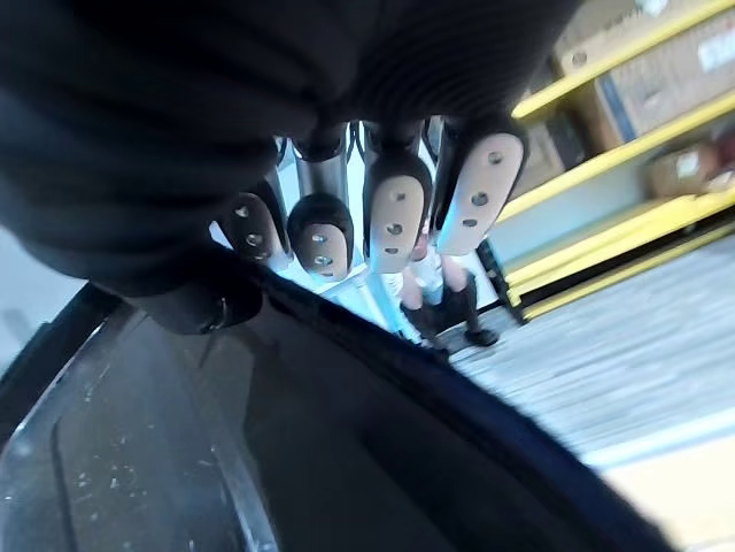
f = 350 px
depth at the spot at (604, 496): 57 millimetres
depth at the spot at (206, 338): 98 millimetres
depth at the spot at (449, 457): 76 millimetres
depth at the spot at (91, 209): 53 millimetres
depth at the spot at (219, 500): 85 millimetres
